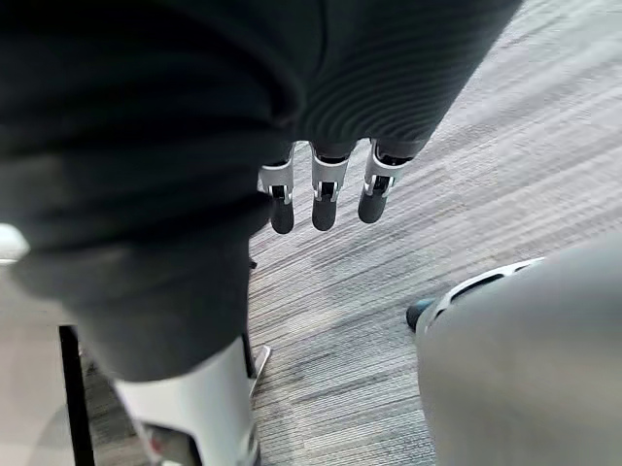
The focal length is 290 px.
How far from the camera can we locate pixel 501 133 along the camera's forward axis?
1.703 feet

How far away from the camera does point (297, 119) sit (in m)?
0.066

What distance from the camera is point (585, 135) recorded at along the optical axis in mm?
471

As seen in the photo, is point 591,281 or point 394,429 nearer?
point 591,281

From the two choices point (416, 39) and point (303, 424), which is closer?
point (416, 39)

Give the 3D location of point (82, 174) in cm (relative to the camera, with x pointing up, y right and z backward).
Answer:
(1.0, -2.9, -3.9)

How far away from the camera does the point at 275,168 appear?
0.128 m

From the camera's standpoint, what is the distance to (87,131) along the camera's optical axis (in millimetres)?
37

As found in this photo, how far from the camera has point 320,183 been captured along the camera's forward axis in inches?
6.37

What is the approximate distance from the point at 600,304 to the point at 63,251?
151 mm

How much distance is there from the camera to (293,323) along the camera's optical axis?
63.3cm

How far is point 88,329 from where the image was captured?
53 millimetres

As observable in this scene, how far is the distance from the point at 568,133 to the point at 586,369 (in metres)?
0.566

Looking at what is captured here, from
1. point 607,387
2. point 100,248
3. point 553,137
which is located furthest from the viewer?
point 553,137

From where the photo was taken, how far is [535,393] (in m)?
0.110

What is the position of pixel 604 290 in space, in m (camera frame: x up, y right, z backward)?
(-0.016, 0.106, -0.100)

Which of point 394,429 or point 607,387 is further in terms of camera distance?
point 394,429

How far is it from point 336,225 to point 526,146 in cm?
35.8

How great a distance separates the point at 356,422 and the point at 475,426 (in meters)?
0.491

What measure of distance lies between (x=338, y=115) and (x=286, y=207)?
0.093 metres

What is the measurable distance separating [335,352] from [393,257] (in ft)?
0.727

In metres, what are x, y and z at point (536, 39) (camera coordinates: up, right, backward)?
(0.370, 0.421, -0.512)

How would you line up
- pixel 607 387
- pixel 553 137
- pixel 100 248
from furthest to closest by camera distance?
pixel 553 137 → pixel 607 387 → pixel 100 248
